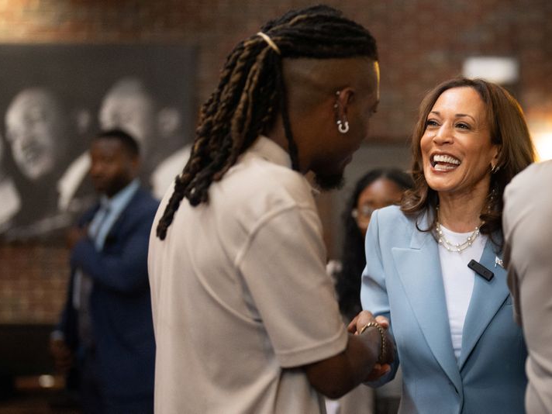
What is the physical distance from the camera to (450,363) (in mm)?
2030

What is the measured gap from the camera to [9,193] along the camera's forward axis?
6704mm

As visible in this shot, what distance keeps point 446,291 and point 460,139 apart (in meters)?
0.44

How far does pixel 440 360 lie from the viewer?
6.67 ft

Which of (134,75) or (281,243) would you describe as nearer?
(281,243)

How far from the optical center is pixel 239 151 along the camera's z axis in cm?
157

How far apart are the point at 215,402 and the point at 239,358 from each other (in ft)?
0.33

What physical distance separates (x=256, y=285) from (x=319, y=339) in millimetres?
157

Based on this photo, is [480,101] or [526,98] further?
[526,98]

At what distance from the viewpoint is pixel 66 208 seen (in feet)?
21.9

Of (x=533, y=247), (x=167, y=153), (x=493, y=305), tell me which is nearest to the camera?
(x=533, y=247)

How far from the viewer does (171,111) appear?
6.73 metres

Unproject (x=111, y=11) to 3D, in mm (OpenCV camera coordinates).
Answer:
(-1470, -1746, 6909)

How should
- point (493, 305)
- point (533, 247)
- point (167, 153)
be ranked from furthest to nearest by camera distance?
point (167, 153), point (493, 305), point (533, 247)

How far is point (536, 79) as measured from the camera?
6.95 m

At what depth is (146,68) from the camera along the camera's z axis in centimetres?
675

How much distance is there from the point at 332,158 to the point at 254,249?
0.29 m

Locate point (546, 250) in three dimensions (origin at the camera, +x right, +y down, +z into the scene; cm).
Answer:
(49, 8, 140)

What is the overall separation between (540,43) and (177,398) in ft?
20.6

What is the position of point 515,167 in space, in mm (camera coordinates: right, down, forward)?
(695, -113, 2235)

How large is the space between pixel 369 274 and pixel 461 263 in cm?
27

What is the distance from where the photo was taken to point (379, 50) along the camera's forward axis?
6775mm

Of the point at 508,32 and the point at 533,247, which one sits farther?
the point at 508,32
